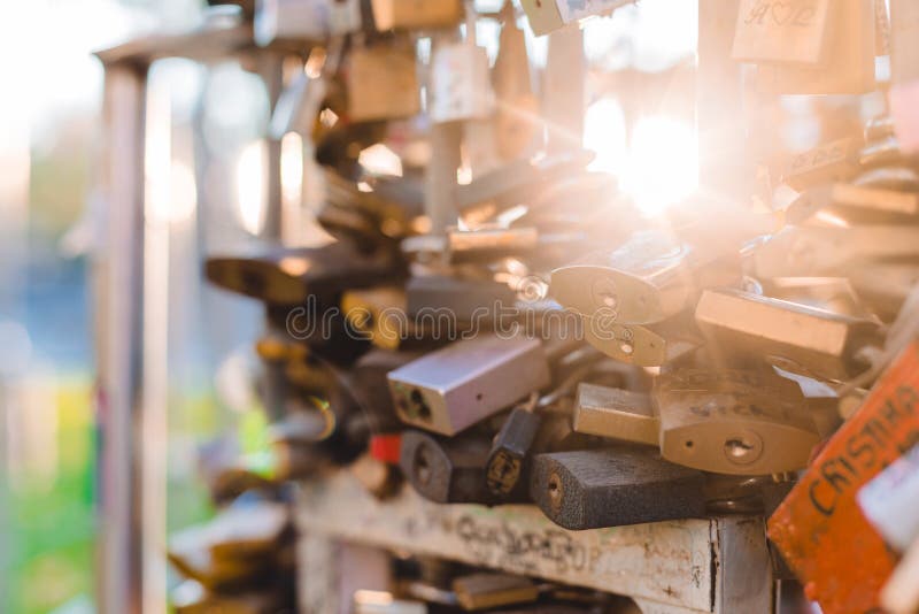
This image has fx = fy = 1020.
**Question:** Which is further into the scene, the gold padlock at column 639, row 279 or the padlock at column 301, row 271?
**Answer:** The padlock

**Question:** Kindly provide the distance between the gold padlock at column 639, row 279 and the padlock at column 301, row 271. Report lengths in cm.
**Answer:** 15.6 centimetres

